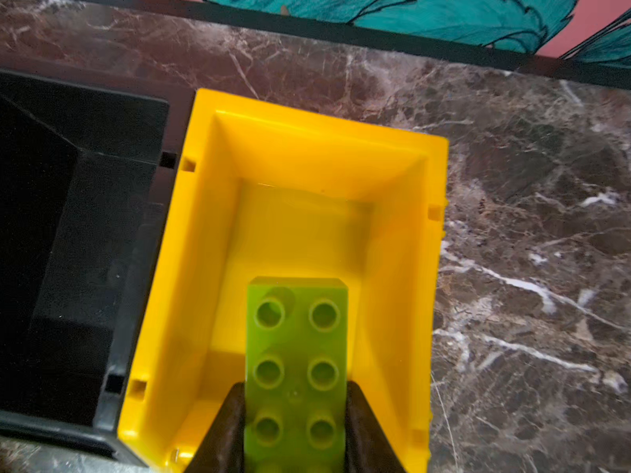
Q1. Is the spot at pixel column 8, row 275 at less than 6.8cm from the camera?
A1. No.

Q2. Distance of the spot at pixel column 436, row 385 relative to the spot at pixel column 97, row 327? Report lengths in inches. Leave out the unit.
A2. 9.2

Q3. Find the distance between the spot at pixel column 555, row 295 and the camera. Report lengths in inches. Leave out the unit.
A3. 8.3

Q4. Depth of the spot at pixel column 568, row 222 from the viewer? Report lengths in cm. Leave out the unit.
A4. 22.1

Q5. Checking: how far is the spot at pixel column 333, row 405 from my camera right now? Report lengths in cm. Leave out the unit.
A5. 7.8

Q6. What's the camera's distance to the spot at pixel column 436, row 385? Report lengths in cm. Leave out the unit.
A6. 18.9

